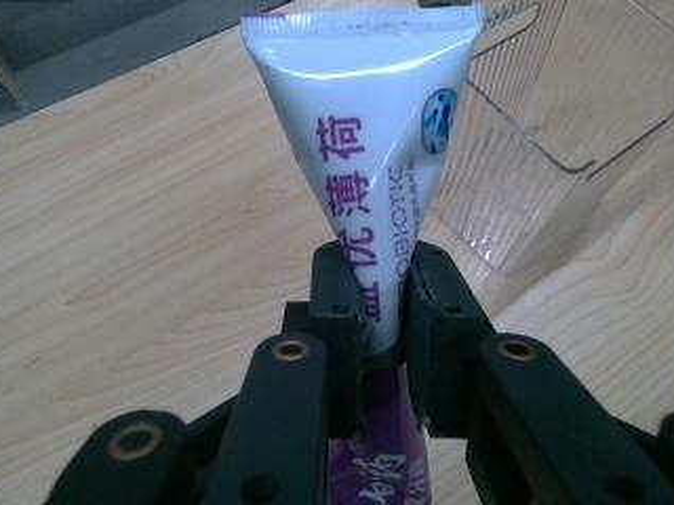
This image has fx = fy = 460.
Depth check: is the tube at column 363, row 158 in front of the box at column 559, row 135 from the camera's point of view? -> yes
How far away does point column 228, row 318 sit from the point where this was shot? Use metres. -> 0.274 metres
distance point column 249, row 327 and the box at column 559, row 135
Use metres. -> 0.241 metres
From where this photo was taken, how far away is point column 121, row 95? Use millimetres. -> 370 millimetres
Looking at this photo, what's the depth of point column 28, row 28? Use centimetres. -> 138.6 centimetres
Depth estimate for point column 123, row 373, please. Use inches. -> 10.2 inches
